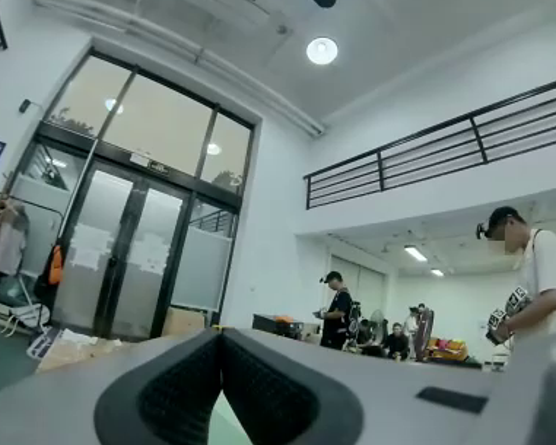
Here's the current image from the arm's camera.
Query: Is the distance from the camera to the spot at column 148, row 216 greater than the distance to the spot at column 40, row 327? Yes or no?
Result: yes
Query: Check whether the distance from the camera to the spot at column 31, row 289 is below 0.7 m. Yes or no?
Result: no
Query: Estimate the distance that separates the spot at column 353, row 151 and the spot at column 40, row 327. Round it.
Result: 5.1 m
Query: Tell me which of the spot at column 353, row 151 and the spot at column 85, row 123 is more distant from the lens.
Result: the spot at column 353, row 151
